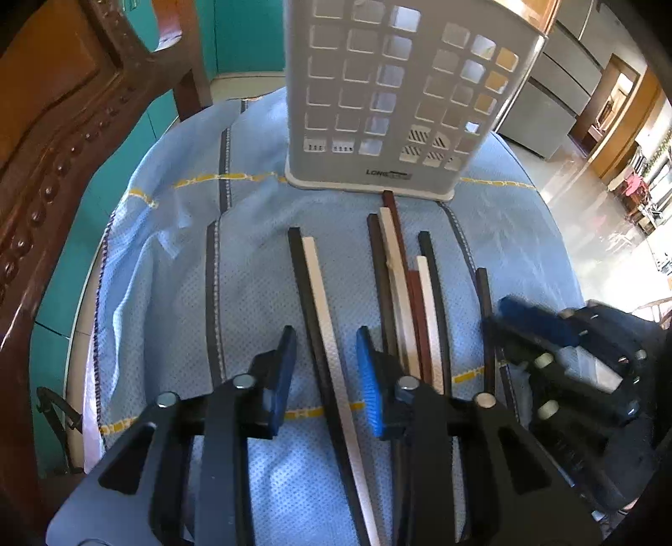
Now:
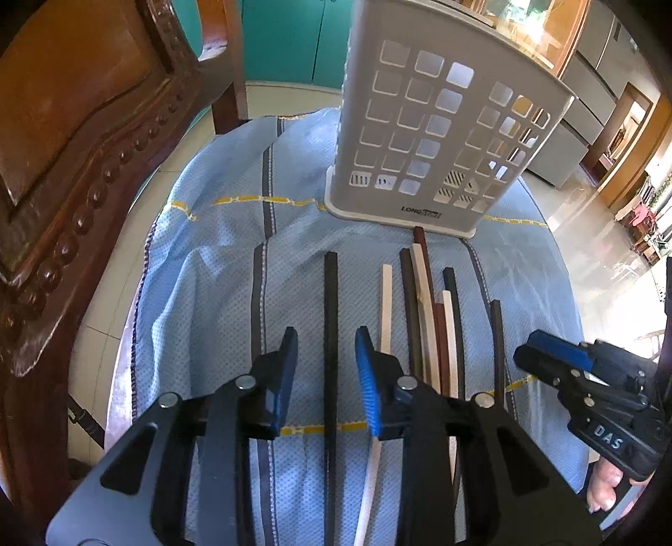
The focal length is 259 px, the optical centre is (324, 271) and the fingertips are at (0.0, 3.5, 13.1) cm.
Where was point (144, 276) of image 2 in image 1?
[104, 265]
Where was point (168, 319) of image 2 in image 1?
[127, 307]
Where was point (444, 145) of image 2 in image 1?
[401, 97]
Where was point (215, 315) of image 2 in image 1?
[171, 298]
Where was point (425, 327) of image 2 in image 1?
[397, 295]
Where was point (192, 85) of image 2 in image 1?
[144, 76]
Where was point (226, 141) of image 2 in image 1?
[186, 126]
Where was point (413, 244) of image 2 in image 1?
[381, 208]
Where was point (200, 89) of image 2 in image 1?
[154, 79]
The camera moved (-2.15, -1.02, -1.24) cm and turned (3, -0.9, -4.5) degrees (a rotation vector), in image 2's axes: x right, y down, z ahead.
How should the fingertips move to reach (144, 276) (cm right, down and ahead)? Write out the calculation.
Same point in image 1: (104, 265)
Lens distortion: too large to triangulate
Estimated depth ≈ 12.6 cm
Right of the camera ≈ -10.6 cm
Down from the camera ≈ 0.3 cm
Offset = (right, down, depth) - fingertips = (-10.6, 0.3, 12.6) - (0.0, 3.5, 13.1) = (-10.6, -3.2, -0.5) cm
Between the fingers? no
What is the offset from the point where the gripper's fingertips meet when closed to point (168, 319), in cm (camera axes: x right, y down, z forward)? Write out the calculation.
Same point in image 1: (127, 307)
Lens distortion: too large to triangulate
Estimated depth ≈ 12.2 cm
Right of the camera ≈ -8.6 cm
Down from the camera ≈ 2.7 cm
Offset = (right, down, depth) - fingertips = (-8.6, 2.7, 12.2) - (0.0, 3.5, 13.1) = (-8.6, -0.8, -0.9) cm
Between the fingers? no
